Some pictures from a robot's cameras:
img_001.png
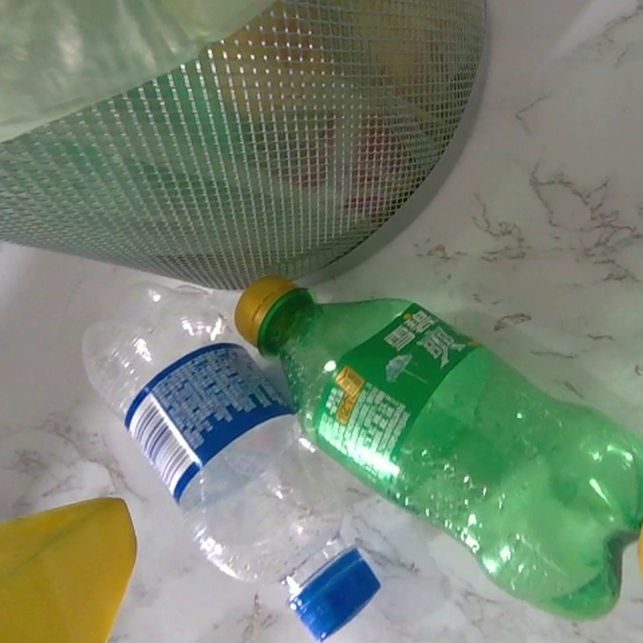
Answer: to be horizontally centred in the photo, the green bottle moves left.
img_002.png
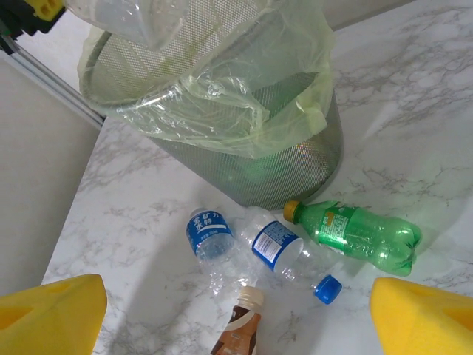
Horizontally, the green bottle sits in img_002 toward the right.
